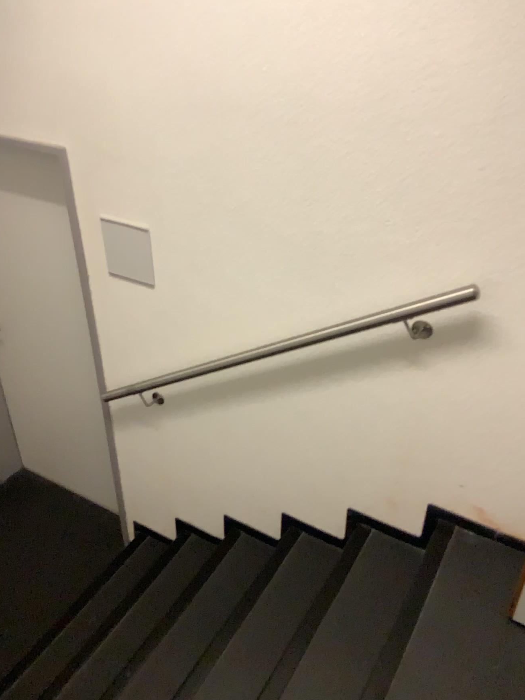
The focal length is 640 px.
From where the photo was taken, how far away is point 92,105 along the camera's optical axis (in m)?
1.99

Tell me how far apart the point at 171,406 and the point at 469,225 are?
1.40 metres

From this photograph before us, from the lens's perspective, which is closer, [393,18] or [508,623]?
[393,18]

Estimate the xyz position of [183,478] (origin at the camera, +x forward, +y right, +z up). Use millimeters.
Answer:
(2731, -337, -547)

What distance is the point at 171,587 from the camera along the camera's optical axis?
8.63ft

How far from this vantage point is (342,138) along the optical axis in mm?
1633

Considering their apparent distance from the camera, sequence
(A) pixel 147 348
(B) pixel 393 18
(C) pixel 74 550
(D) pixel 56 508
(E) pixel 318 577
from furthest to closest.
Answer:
(D) pixel 56 508 → (C) pixel 74 550 → (A) pixel 147 348 → (E) pixel 318 577 → (B) pixel 393 18

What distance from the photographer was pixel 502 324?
165 cm

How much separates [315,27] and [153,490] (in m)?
2.06

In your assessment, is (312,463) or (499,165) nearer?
(499,165)

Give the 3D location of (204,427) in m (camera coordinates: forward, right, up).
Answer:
(2.49, -0.23, -0.30)

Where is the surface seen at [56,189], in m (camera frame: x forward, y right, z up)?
(2.45, -0.80, 0.62)

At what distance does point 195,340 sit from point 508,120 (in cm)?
126

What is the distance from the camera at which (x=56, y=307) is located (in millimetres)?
2838

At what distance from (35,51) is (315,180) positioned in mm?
1035

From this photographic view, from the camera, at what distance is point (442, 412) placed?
1893 mm

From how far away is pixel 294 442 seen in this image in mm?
2277

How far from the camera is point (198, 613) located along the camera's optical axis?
239 centimetres

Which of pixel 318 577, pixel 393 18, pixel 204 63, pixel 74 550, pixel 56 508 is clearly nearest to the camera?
pixel 393 18

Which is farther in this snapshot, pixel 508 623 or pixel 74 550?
pixel 74 550

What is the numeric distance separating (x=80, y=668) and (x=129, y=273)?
1.48 m

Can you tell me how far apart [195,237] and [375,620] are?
1.31m

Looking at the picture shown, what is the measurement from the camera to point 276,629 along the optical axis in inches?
83.0
